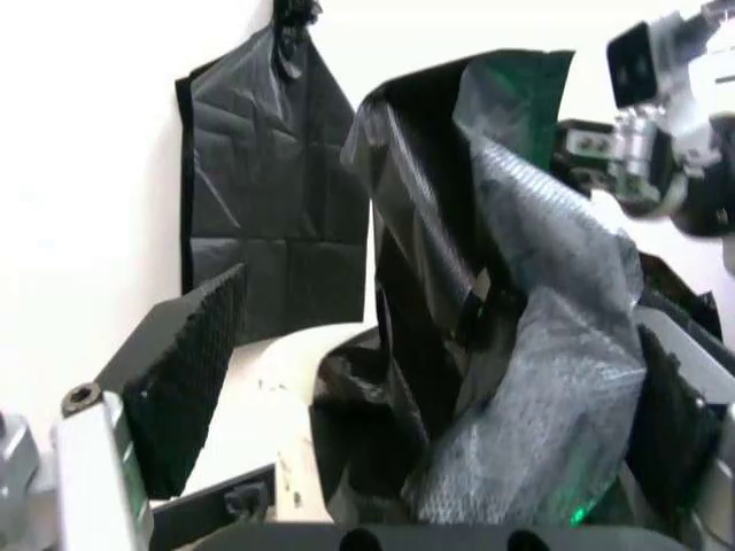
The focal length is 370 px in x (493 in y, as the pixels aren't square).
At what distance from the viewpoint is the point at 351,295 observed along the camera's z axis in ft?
2.156

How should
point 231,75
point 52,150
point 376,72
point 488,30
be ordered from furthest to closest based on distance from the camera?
point 488,30 > point 376,72 > point 231,75 > point 52,150

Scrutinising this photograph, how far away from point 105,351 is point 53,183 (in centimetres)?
15.4

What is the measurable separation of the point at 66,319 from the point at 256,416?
27.9 centimetres

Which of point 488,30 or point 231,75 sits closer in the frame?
point 231,75

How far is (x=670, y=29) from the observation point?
248 millimetres

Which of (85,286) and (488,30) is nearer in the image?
(85,286)

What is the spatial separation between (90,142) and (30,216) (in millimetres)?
84

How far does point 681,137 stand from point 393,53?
569 mm

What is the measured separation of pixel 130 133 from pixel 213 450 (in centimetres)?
34.6

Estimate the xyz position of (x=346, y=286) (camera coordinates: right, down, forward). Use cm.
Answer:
(-3.0, 0.9, 65.0)

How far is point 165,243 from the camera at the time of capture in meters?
0.487

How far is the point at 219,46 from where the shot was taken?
0.517 metres

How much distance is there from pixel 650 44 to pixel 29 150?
0.566m

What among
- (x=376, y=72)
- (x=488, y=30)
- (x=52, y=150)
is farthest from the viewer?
(x=488, y=30)

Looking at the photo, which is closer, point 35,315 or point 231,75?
point 35,315

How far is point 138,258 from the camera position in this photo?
46.6 cm

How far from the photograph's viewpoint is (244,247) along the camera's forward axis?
529mm

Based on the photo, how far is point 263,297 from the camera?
0.569 meters

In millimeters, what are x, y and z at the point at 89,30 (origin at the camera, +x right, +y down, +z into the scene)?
(-309, -211, 416)

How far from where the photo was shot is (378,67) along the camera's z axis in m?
0.720

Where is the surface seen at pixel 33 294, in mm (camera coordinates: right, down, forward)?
(-357, 12, 401)

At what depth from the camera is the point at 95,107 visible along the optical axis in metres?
0.425
